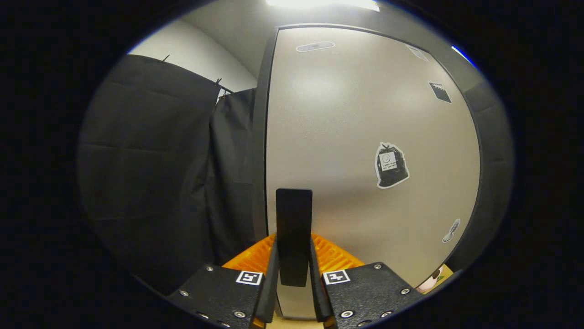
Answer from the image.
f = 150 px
Prompt: Range to pixel x=362, y=106? Answer in millimeters. A rough figure will do. Reply in plain English.
Response: Depth: 141mm.

Prompt: Work out how far the black vertical handle seen at x=293, y=229 is from the camera's viewpoint. Answer in millimeters. A rough figure will do. Reply in plain English.
Response: About 115mm from the camera.

Prompt: Pixel x=391, y=190 is how far from the camera? Answer in millimeters. A rough figure will do. Reply in plain English.
Response: Depth: 134mm.

Prompt: Depth reading at pixel x=229, y=141? Answer in millimeters. A rough figure will do. Reply in plain English.
Response: I'd say 897mm.

Prompt: how far away is pixel x=198, y=108 from the camera in this shot
Answer in millimeters. A rough figure will do. Reply in plain English.
Response: 807mm, roughly.

Prompt: How far away from the viewer does pixel x=341, y=80 sit? Answer in millimeters. A rough figure will do. Reply in plain English.
Response: It's roughly 146mm from the lens.

Prompt: I'm checking: pixel x=216, y=204 further than 1300mm from the camera? Reply YES or NO.
Response: NO

